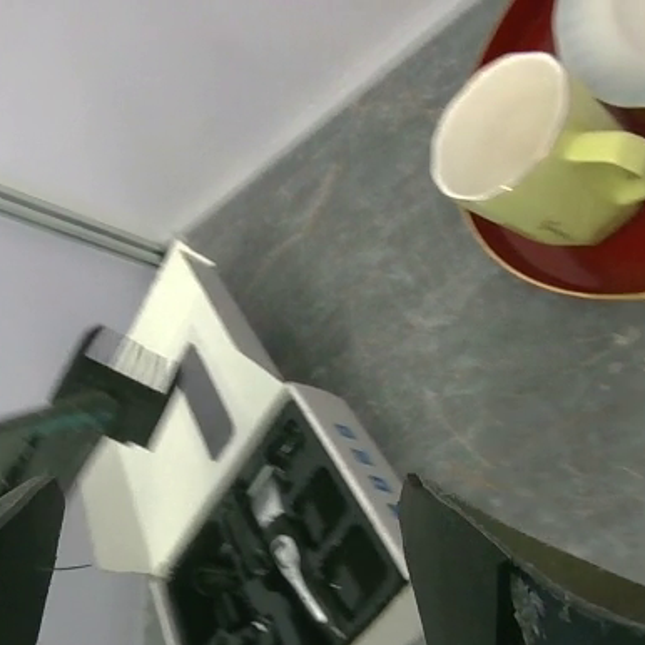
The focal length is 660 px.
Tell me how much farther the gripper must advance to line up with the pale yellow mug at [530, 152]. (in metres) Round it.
Approx. 0.23 metres.
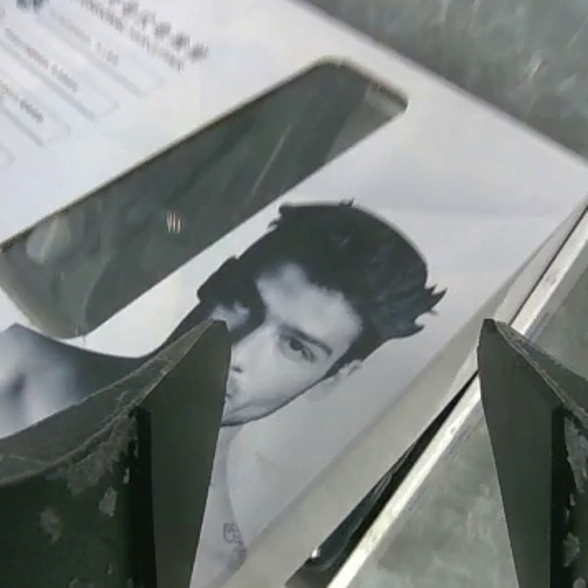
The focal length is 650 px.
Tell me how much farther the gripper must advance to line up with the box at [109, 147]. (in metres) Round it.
Approx. 0.09 metres.
